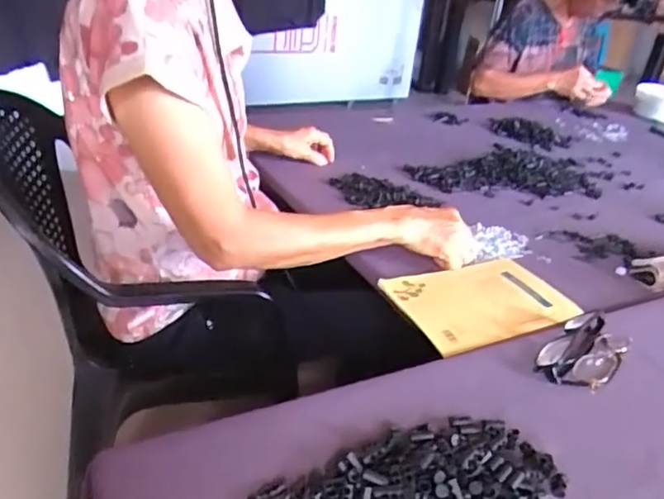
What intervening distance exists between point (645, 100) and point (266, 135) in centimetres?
136.0

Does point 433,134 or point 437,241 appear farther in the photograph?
point 433,134

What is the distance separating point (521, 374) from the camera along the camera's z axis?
55.8 cm

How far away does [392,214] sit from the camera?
0.71m

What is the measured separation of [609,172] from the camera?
121.4cm

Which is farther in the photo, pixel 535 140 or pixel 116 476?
pixel 535 140

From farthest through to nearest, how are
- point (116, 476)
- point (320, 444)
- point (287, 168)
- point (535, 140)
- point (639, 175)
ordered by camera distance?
point (535, 140) → point (639, 175) → point (287, 168) → point (320, 444) → point (116, 476)

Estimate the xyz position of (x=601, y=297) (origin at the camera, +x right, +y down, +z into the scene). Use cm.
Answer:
(35.4, 6.3, 74.5)

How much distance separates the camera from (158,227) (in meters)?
0.72

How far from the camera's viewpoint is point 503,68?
5.745 feet

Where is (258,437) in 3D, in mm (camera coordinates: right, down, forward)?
(-57, 148, 445)

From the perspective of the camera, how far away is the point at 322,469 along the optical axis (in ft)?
1.42

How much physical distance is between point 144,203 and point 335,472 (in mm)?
433

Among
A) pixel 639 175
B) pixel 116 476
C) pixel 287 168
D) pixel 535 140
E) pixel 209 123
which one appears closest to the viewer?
pixel 116 476

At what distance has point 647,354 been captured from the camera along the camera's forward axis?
60.1cm

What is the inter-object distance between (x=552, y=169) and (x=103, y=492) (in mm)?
1024

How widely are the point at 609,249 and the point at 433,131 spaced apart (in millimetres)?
658

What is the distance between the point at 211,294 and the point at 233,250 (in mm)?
115

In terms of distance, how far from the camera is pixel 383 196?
94.2 centimetres

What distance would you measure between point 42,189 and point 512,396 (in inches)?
28.75

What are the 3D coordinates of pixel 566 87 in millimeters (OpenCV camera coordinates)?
(704, -488, 1705)

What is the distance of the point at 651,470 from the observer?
46.4cm

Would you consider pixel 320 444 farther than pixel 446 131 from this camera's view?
No
